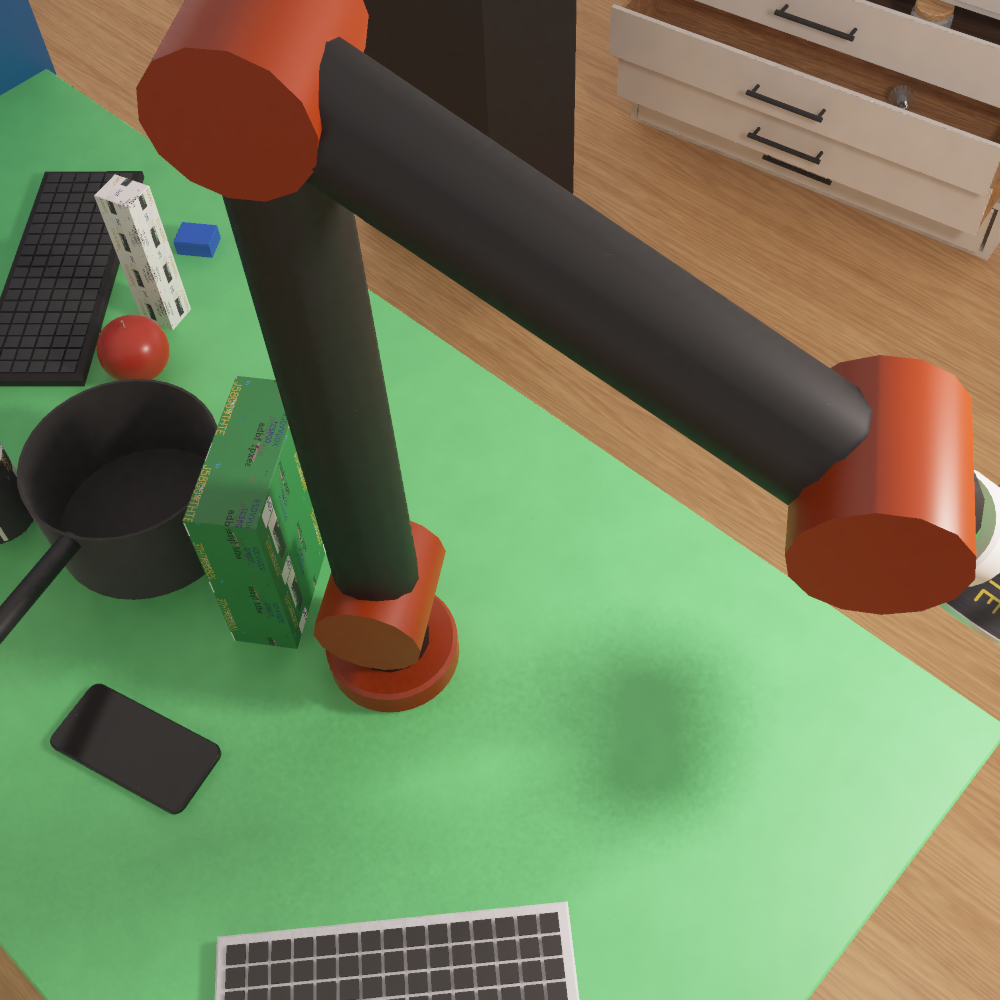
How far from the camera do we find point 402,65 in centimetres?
237.8

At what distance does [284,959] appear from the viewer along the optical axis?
1.054 metres

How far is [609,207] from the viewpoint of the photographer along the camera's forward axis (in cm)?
287.9

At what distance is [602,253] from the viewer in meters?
0.649

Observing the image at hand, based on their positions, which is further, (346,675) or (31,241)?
(31,241)

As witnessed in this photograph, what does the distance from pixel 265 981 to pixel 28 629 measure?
0.447m

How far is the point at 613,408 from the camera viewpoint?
2541 millimetres

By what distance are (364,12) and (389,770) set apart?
70.1cm

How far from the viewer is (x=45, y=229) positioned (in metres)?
1.574

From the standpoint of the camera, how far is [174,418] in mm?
1337

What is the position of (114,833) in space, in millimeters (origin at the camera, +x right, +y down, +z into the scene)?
(-350, 303, 1138)

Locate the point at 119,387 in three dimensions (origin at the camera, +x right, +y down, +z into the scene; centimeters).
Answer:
(-39.5, -11.7, 130.1)

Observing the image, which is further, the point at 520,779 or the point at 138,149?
the point at 138,149

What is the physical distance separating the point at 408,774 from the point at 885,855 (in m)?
0.432

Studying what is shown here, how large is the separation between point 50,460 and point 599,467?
576 mm

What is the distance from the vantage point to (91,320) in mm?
1486

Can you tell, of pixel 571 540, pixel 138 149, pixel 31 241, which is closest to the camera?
pixel 571 540
